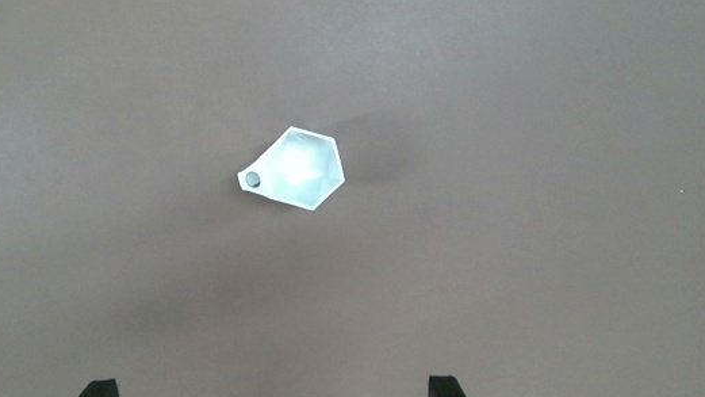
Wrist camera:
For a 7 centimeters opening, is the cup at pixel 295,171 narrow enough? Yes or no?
No

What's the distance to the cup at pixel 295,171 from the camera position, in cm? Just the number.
61.5

